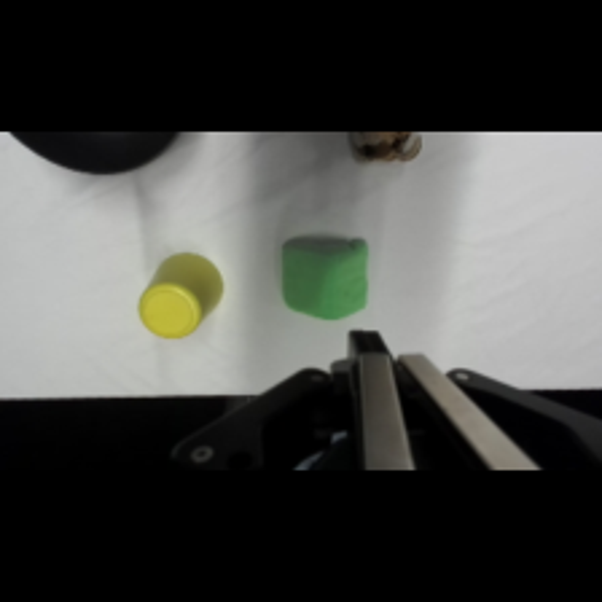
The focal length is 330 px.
> Could you tell me the width of the yellow cup? Measure in centimetres. Just the number. If it isn't there, say unknown.
9.6
